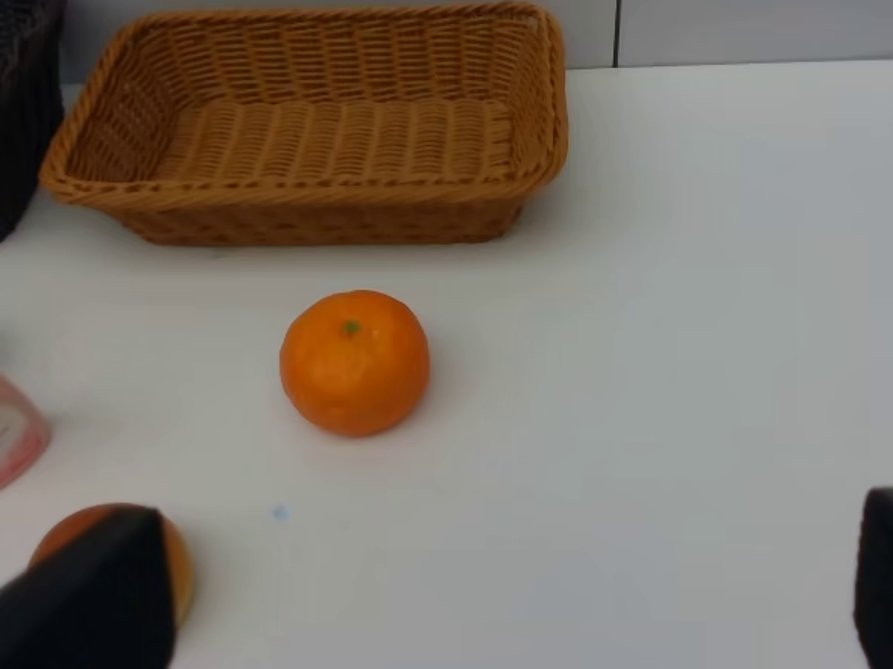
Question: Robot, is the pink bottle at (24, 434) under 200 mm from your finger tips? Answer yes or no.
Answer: no

